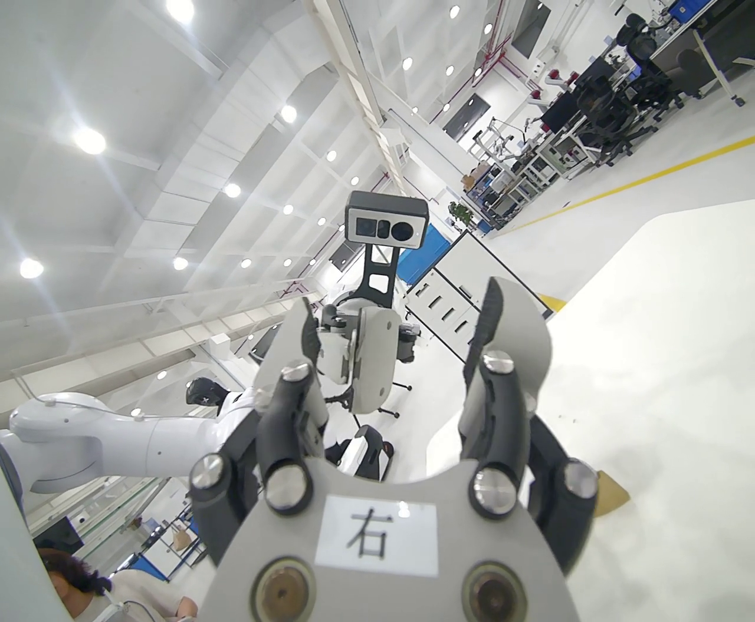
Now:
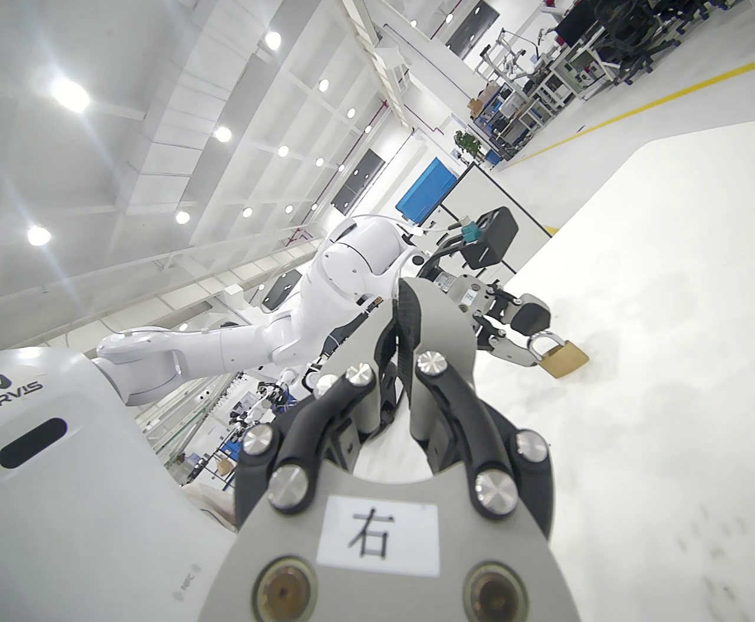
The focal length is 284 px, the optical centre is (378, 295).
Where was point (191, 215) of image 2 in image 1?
[190, 262]
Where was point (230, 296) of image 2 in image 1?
[216, 345]
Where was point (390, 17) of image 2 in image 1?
[394, 103]
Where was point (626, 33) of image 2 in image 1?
[606, 121]
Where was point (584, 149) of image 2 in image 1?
[572, 223]
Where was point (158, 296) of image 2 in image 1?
[141, 340]
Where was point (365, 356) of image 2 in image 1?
moved
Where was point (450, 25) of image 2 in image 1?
[447, 113]
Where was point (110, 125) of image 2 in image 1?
[122, 171]
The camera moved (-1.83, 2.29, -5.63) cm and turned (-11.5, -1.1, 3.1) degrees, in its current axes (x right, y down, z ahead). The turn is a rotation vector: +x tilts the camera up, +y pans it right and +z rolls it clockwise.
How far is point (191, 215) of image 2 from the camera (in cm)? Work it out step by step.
Same point in image 1: (190, 262)
Lens distortion: small
Corrected for the turn = (190, 262) rotated by (11.5, 1.1, -3.1) degrees = (187, 213)
Shift in x = 187 - 191 = -4 px, too small to triangulate
Estimated depth ≈ 409.0 cm
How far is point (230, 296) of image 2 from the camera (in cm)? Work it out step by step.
Same point in image 1: (216, 345)
Lens distortion: small
Corrected for the turn = (216, 345) rotated by (11.5, 1.1, -3.1) degrees = (227, 296)
Shift in x = 227 - 230 = -3 px, too small to triangulate
Estimated depth ≈ 532.4 cm
